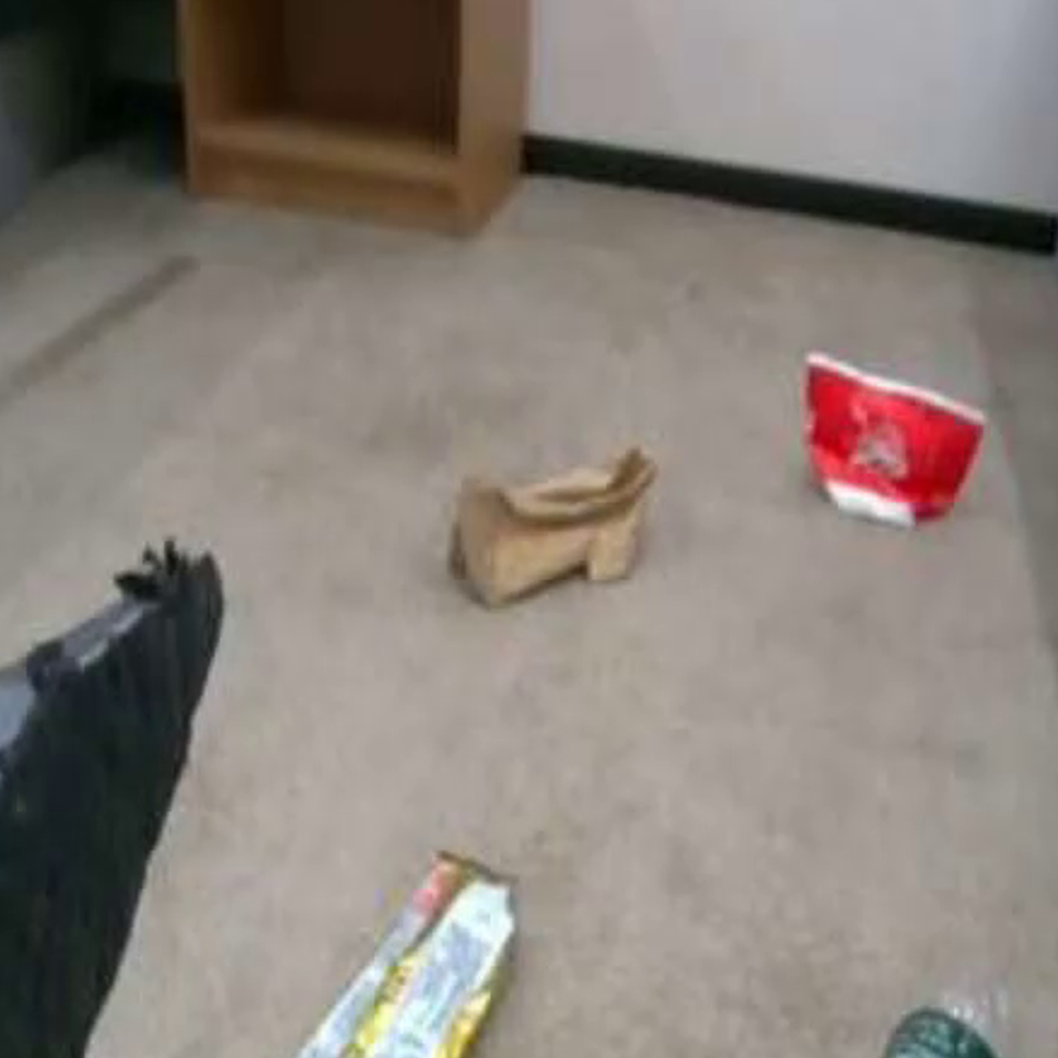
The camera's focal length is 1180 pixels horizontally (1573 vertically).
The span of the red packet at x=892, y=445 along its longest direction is 14.2 centimeters.
